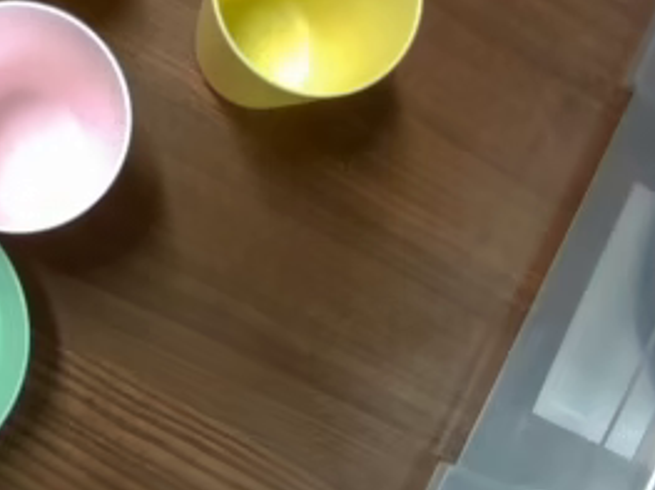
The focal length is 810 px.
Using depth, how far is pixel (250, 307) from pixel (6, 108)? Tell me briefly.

About 5.5 inches apart.

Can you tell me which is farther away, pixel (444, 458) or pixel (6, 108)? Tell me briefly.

Pixel (444, 458) is deeper.

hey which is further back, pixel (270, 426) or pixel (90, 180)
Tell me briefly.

It's pixel (270, 426).

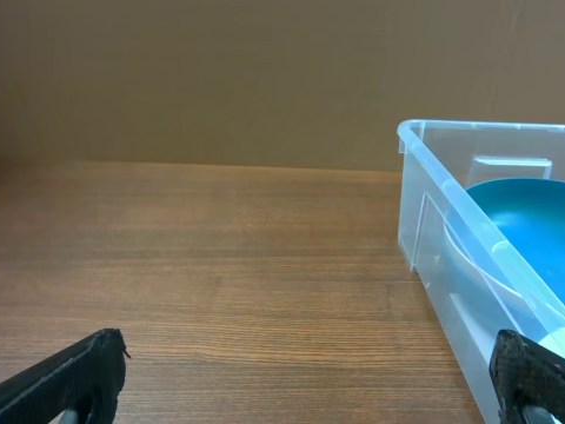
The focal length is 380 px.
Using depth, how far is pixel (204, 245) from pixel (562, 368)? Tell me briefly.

About 15.4 inches apart.

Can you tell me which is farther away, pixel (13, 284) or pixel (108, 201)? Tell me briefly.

Pixel (108, 201) is deeper.

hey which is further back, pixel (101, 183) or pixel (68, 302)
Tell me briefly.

It's pixel (101, 183).

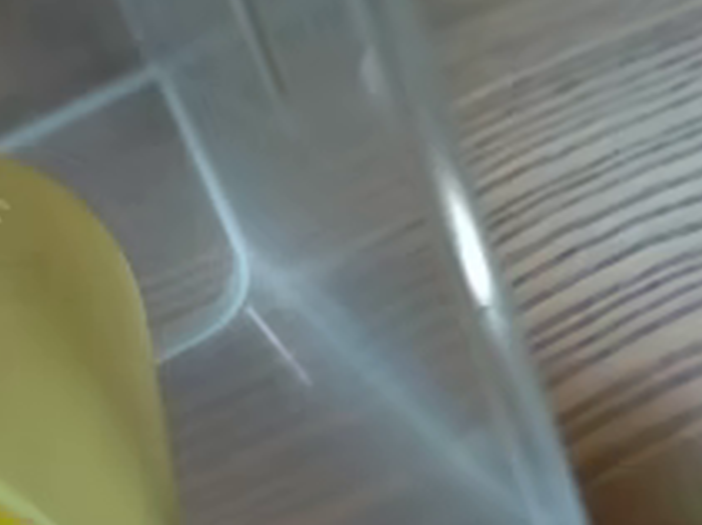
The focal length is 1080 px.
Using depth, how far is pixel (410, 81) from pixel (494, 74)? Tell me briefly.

About 1.0 inches apart.

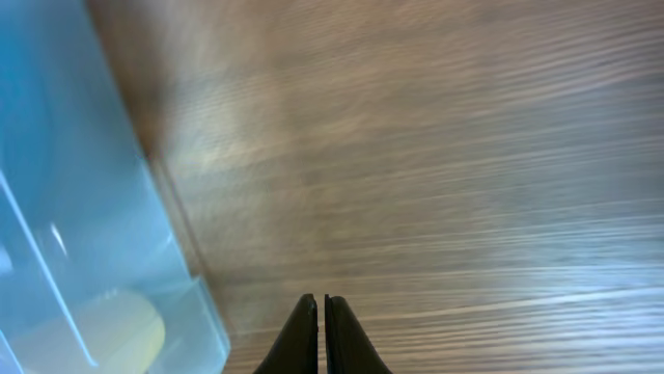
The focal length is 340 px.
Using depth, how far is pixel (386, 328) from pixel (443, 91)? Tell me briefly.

About 6.1 inches apart.

